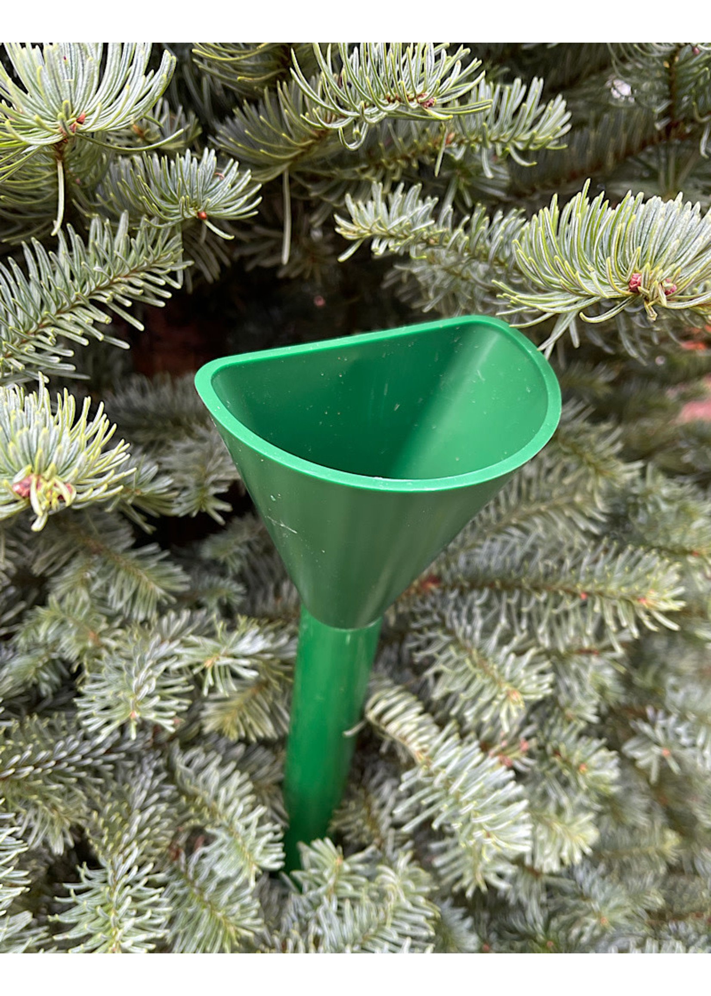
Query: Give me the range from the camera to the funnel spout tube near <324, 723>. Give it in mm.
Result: 362 millimeters.
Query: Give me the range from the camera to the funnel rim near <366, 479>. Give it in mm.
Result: 249 millimeters.
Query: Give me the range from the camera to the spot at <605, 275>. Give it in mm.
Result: 265 millimeters.
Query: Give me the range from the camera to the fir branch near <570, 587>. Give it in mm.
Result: 371 millimeters.
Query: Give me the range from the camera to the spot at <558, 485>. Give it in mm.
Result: 381 millimeters.
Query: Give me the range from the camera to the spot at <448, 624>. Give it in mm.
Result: 382 millimeters.
